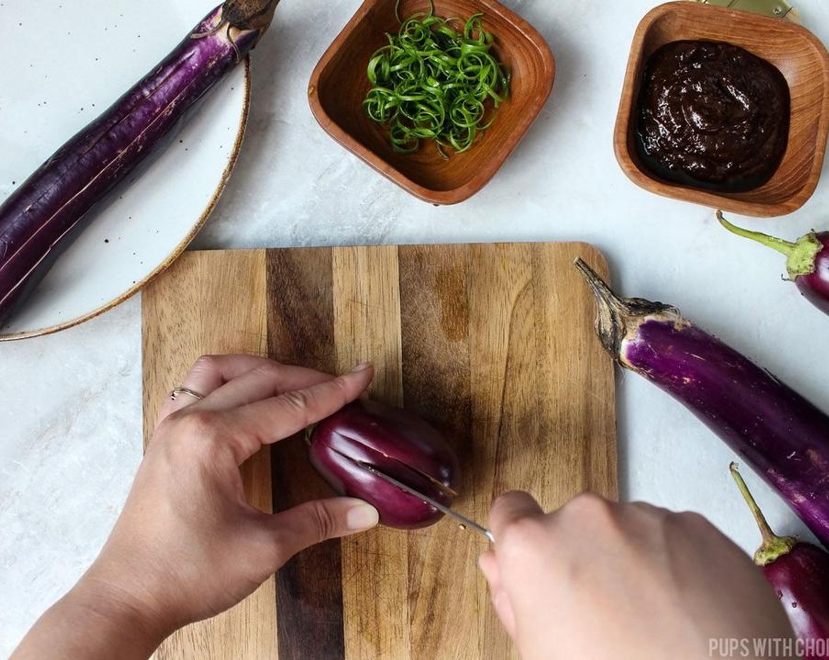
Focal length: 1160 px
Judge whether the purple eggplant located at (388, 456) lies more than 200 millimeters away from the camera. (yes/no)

Yes

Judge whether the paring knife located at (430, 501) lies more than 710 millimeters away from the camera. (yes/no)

No

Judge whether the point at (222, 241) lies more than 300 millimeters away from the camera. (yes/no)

Yes

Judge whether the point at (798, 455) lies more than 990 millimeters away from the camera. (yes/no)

No

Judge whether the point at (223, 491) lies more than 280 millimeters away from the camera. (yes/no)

Yes

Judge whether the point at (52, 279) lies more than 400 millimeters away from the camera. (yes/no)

Yes

